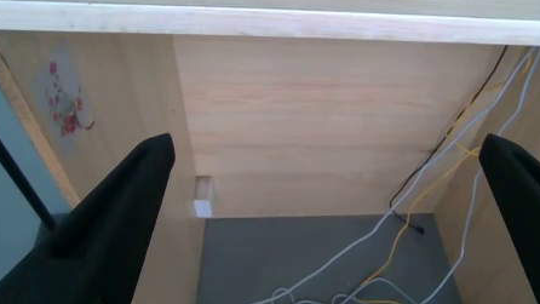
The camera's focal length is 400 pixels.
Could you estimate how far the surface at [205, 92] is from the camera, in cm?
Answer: 89 cm.
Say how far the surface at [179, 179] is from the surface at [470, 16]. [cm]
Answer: 73 cm.
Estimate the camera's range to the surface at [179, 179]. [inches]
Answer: 35 in.
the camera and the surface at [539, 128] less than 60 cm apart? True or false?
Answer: False.
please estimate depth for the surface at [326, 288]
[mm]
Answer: 1099 mm.
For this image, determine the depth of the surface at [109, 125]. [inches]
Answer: 19 in.
